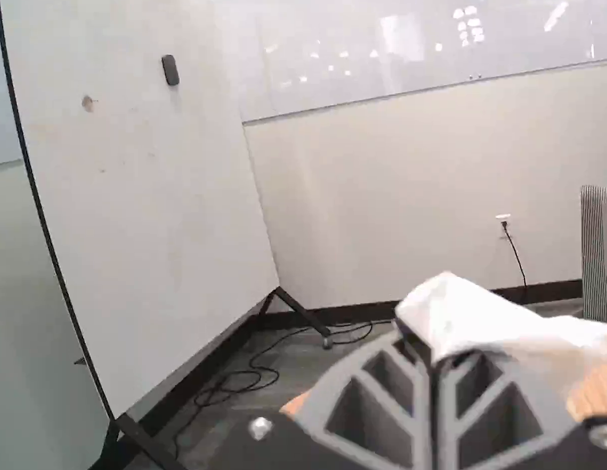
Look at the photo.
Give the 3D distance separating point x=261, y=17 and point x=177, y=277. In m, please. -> about 1.43 m
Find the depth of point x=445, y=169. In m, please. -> about 2.41 m
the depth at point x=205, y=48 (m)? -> about 2.35 m
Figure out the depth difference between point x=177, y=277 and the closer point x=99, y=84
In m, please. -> about 0.30 m
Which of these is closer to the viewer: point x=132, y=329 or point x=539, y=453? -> point x=539, y=453
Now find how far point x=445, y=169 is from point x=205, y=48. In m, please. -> about 1.29 m
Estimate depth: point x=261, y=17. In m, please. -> about 2.59 m
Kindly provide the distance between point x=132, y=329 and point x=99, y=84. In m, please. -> about 0.85 m
